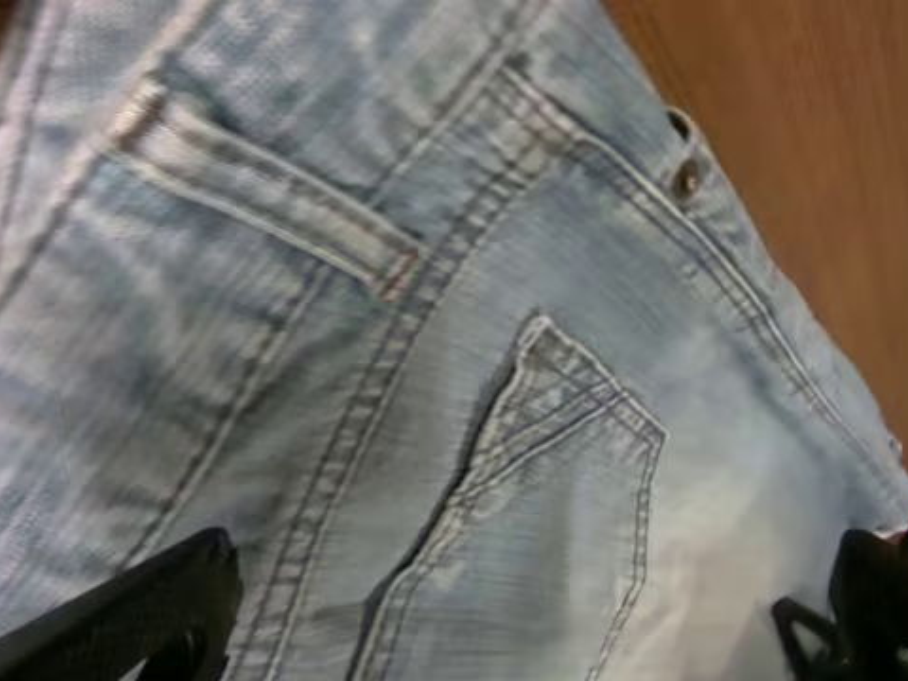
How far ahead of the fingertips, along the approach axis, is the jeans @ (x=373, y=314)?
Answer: 0.081 metres
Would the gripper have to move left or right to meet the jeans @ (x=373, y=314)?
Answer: left
